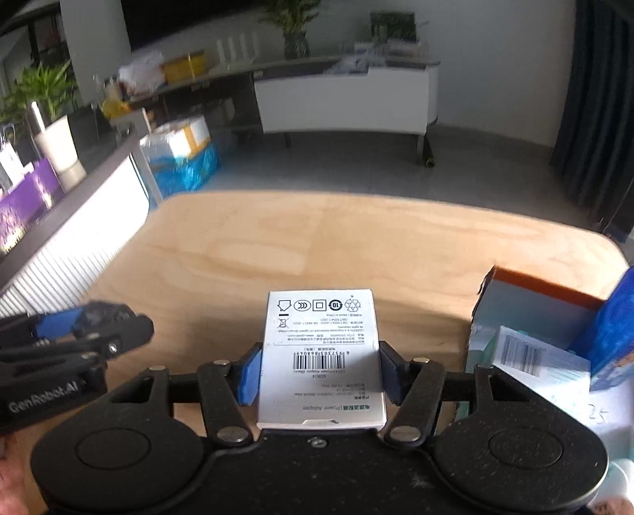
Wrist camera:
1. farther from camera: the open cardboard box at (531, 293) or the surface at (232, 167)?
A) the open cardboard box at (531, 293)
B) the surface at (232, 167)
B) the surface at (232, 167)
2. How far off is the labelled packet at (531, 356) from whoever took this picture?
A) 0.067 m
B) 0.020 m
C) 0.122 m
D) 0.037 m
C) 0.122 m
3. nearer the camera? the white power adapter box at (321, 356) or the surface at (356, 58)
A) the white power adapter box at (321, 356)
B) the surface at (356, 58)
A) the white power adapter box at (321, 356)
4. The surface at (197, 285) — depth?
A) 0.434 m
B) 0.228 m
B) 0.228 m
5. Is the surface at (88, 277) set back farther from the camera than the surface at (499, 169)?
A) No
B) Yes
A) No
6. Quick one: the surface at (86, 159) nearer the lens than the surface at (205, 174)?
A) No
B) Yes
B) Yes
